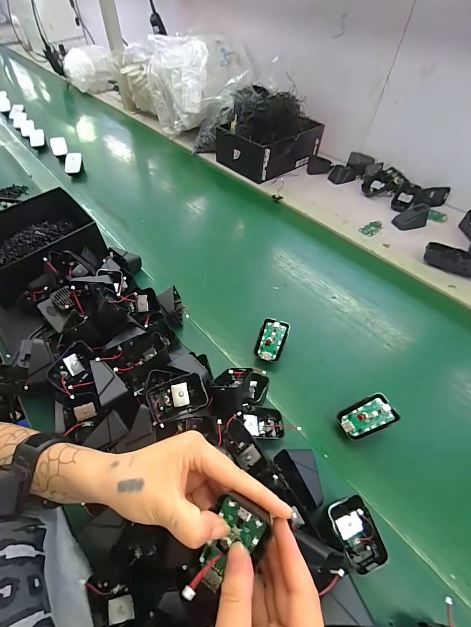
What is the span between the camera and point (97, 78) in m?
1.31

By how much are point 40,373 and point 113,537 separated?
0.746ft

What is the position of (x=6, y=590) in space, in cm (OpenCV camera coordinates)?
(-15.4, 18.7, 16.0)

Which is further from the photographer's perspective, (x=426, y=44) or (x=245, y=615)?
(x=426, y=44)

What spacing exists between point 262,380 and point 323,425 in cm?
11.0

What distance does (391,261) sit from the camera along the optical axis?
657 millimetres

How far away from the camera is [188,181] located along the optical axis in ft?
2.90

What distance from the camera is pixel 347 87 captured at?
103.2 centimetres

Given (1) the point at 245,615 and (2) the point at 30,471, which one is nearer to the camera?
(1) the point at 245,615

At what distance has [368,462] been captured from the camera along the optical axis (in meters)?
0.41

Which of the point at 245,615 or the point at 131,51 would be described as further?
the point at 131,51

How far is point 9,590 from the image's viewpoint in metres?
0.16

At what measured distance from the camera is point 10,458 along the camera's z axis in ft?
0.80

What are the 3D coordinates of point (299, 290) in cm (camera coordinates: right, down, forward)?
(12.0, -3.7, 58.0)

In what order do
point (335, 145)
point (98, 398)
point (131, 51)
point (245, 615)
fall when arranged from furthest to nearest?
point (131, 51), point (335, 145), point (98, 398), point (245, 615)

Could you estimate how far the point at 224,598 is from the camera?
158mm

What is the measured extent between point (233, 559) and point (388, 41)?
1263 millimetres

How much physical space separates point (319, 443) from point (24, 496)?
1.149 feet

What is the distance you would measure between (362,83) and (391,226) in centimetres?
58.8

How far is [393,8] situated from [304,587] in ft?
4.01

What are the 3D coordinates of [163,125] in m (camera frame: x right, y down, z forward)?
(-0.254, -0.625, 1.043)

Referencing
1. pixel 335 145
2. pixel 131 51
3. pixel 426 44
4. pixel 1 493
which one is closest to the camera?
pixel 1 493

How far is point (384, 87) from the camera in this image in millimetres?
802
